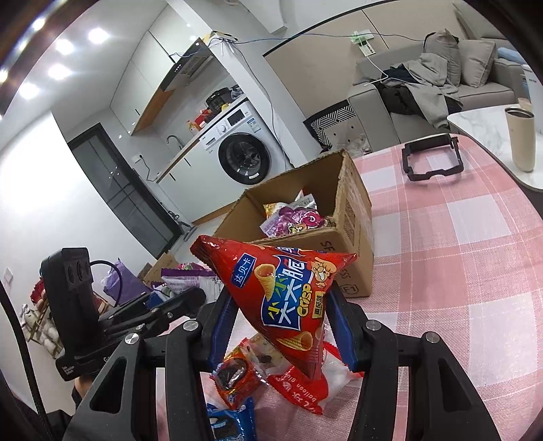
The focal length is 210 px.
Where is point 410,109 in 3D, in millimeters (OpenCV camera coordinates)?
(766, -740, 887)

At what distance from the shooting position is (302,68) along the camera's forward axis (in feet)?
5.091

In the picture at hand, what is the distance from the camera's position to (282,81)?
1.722m

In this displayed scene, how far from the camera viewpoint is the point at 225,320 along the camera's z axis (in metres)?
0.087

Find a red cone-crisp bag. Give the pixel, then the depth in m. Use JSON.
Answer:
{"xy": [285, 295], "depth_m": 0.100}

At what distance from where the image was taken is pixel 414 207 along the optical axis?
0.889 feet

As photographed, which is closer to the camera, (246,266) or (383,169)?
(246,266)

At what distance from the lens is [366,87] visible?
1048 millimetres

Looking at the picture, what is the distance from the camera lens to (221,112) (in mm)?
1601

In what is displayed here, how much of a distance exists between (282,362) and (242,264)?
145mm

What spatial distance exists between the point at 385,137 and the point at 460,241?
1.210 metres

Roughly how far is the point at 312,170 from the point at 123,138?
328.5 centimetres

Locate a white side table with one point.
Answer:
[482,119]

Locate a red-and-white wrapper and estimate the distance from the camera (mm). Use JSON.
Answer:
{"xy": [302, 390], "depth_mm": 146}

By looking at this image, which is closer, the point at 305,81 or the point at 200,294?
the point at 200,294

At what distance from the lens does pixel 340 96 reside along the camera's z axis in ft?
5.434

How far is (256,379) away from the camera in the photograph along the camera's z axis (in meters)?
0.198

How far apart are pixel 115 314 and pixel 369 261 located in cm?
29.0

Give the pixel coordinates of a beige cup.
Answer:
[521,139]

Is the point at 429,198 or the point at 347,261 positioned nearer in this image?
the point at 347,261

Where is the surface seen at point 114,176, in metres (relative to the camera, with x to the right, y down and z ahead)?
(-2.320, -0.804, 2.124)
